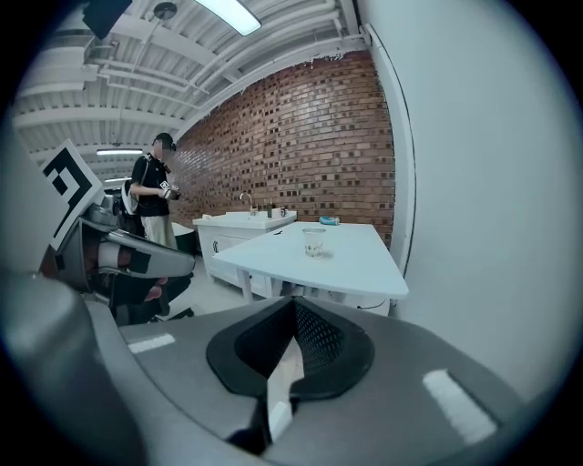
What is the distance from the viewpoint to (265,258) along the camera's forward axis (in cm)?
43.5

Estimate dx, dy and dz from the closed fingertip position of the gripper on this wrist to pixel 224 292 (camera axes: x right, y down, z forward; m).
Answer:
(-0.727, 0.620, 1.227)

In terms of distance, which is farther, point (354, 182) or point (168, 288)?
point (354, 182)

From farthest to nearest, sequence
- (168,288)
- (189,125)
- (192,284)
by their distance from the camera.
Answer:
(189,125)
(192,284)
(168,288)

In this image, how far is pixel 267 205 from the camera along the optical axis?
1.30 m

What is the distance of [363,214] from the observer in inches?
40.64

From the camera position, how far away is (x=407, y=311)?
0.50m

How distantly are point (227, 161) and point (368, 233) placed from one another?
1798 millimetres

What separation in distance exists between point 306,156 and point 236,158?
91.5 cm

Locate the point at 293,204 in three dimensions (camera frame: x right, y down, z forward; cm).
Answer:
(1.5, -25.2, 129.3)

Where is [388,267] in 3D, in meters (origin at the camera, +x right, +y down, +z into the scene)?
(0.262, 0.099, 0.324)

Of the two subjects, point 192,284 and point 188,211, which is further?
point 188,211

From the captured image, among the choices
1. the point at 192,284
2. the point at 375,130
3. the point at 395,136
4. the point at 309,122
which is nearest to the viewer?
the point at 395,136

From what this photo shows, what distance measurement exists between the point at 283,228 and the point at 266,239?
0.25 m

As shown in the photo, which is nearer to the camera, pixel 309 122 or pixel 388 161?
pixel 388 161

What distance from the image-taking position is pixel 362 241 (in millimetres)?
553

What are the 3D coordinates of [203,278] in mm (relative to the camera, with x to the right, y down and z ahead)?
(-1185, 634, 1605)

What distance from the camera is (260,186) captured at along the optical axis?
1.42m

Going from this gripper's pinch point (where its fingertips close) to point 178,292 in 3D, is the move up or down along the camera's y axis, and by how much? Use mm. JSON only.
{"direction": "down", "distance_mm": 335}

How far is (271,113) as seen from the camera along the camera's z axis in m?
1.19

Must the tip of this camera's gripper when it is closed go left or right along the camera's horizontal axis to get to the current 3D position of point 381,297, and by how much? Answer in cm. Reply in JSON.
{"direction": "right", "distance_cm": 18.5}

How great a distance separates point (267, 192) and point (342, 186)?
747mm

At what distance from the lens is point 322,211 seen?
3.890 feet

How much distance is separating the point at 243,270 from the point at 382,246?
51.7cm

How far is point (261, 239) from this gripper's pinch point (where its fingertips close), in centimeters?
56.1

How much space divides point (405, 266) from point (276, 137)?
4.907 feet

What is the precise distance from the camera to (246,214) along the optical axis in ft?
5.02
